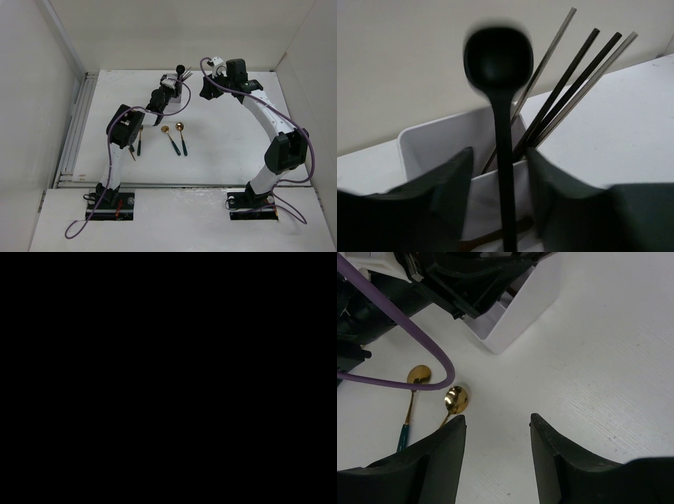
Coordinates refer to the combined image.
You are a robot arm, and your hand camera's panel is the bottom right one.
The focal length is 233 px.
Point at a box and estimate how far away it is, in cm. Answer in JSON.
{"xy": [522, 307], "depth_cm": 29.1}
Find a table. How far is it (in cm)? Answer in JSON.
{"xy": [495, 417], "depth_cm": 36.2}
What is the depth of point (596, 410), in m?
0.337
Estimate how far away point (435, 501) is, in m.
0.086
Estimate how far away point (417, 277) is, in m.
0.181
